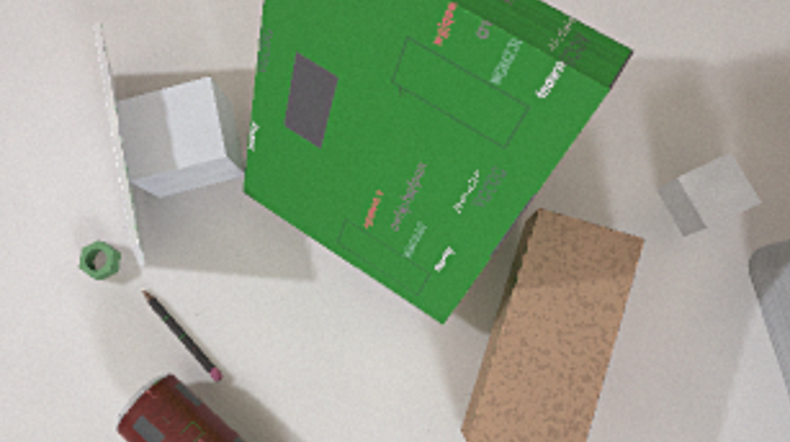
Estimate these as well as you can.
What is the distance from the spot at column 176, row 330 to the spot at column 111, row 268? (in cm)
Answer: 6.8
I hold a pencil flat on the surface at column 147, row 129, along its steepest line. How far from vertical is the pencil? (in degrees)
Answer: 90
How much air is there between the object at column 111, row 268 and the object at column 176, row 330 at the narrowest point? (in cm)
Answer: 2.3
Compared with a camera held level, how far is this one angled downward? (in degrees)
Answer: 80
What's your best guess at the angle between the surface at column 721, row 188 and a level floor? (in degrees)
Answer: 0
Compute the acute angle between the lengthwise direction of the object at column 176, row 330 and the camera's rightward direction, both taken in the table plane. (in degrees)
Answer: 46
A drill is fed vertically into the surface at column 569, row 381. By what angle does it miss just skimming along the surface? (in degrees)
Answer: 90
